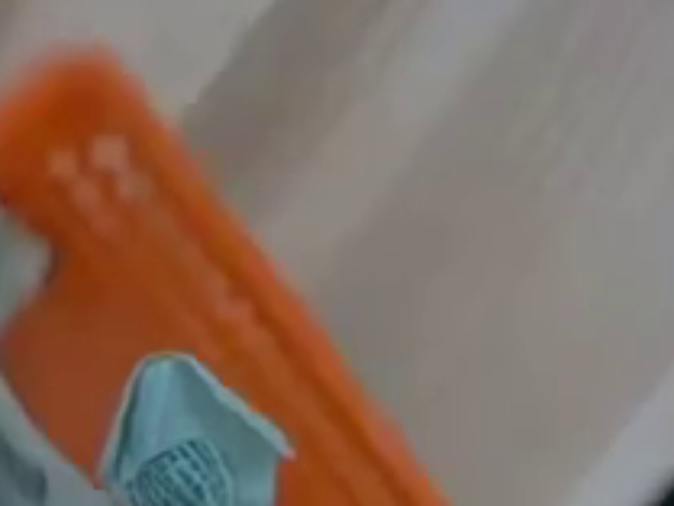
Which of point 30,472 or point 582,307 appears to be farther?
point 582,307

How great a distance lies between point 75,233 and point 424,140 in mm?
81

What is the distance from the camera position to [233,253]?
0.541ft

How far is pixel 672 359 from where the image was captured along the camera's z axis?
0.280m

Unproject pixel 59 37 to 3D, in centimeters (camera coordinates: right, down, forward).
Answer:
(-5.4, -4.2, 20.1)

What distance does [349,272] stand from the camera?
23.6 cm

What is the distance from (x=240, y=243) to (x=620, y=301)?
0.133 metres

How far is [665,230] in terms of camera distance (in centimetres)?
27.3

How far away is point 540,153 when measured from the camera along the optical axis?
0.833 feet

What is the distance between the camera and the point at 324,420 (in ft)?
0.616

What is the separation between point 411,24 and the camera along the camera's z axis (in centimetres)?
23.5

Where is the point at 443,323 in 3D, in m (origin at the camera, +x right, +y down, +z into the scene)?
(0.023, 0.017, 0.248)

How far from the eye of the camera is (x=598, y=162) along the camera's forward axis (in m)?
0.262

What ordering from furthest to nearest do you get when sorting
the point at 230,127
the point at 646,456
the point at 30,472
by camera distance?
the point at 646,456 > the point at 230,127 > the point at 30,472

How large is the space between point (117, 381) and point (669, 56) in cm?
14.7

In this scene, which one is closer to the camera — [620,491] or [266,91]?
[266,91]

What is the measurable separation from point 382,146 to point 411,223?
19mm

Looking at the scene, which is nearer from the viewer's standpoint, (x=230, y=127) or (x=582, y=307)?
(x=230, y=127)

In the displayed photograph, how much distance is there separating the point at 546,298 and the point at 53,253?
119 millimetres

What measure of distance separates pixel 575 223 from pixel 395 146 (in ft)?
0.167

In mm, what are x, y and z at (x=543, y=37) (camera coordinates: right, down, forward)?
(43, -46, 250)

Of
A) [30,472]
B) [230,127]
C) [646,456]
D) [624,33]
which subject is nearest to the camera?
[30,472]

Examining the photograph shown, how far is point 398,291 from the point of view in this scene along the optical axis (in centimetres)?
24.2
